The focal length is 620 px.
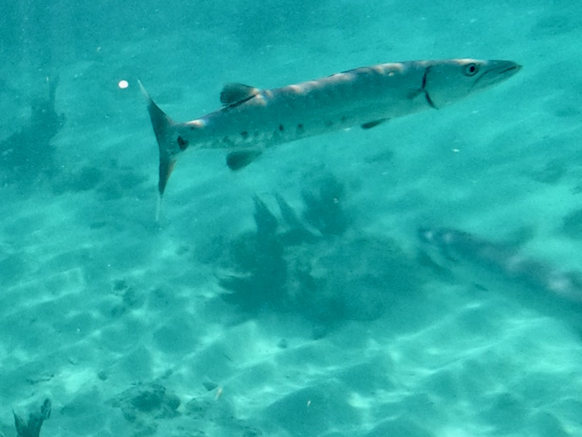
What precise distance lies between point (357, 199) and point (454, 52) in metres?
8.87

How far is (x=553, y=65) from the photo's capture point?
16168mm

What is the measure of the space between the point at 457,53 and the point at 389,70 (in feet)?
48.7

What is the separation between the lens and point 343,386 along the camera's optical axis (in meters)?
7.30

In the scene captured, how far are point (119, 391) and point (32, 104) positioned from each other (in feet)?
37.8

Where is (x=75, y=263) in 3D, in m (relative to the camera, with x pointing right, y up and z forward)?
(-3.72, -0.77, 10.30)

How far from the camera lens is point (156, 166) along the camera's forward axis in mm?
13505

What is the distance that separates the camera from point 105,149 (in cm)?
1456

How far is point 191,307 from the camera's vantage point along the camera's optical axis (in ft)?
29.3

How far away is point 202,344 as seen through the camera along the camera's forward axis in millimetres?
8269

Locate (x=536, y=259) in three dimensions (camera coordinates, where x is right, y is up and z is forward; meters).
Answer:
(2.66, -0.43, 7.63)

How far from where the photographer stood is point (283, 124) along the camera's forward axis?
4455 mm

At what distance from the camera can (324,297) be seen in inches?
339

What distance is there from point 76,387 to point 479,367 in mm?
4743

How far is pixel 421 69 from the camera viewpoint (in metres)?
4.41

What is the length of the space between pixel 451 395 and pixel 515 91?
9.70 meters

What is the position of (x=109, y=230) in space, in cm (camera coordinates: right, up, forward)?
(-341, -23, 1126)
